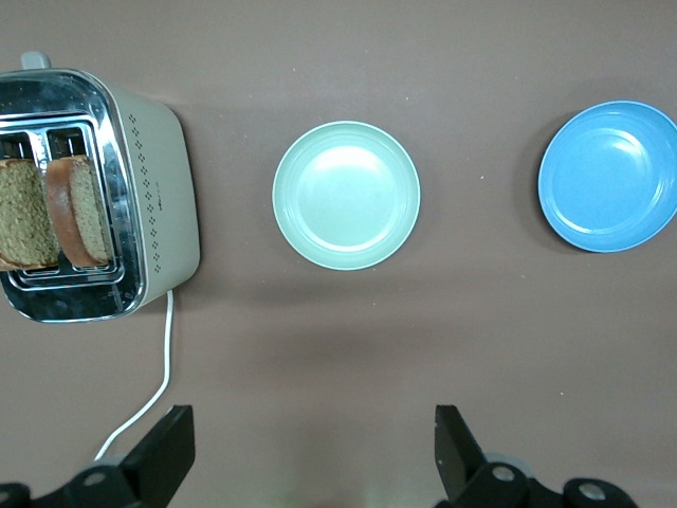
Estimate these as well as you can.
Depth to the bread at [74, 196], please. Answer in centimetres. 36 centimetres
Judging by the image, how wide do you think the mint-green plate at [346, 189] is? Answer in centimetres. 20 centimetres
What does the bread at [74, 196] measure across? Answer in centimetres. 5 centimetres
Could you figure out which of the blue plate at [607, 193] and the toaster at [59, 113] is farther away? the blue plate
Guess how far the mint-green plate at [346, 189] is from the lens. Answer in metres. 0.57 metres
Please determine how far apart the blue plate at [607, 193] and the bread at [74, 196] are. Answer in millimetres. 640 millimetres
